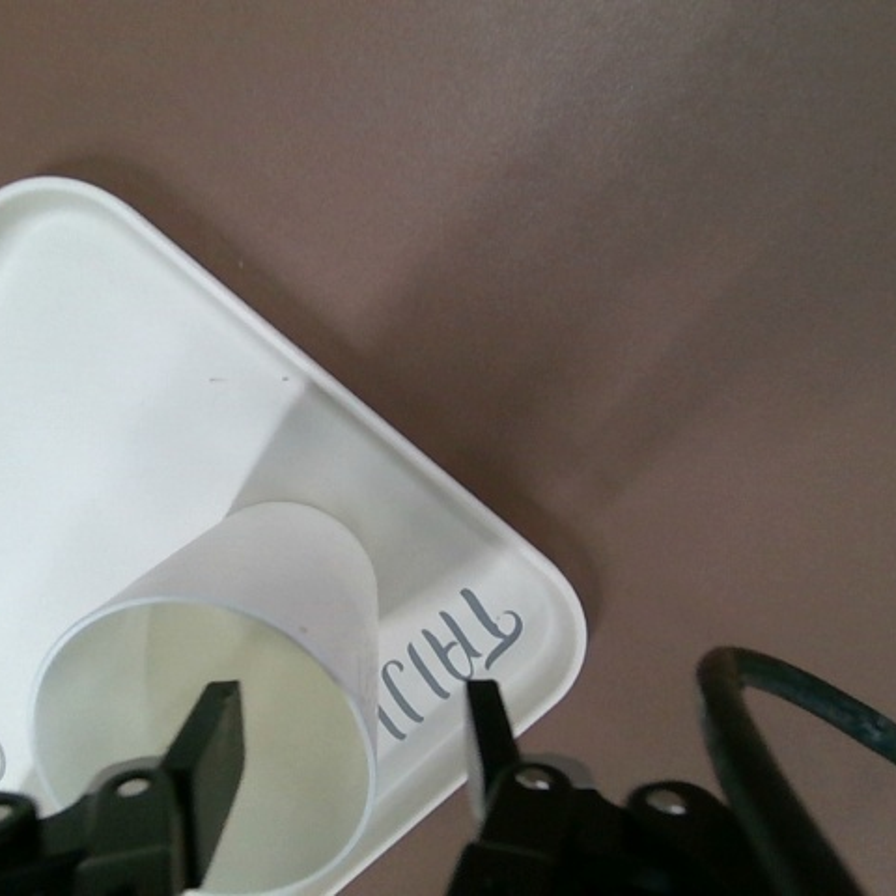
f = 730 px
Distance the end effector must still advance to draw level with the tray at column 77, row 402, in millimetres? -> Approx. 66 millimetres.
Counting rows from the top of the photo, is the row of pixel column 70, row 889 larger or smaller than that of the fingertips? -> The row number is larger for pixel column 70, row 889.
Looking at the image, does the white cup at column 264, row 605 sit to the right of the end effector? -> no
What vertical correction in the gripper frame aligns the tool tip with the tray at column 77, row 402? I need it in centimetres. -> Go 6.8 centimetres up.
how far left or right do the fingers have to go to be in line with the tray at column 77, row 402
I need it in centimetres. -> Roughly 8.7 centimetres left for the tray at column 77, row 402.
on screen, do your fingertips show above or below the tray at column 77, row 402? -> In the frame, the fingertips are below the tray at column 77, row 402.
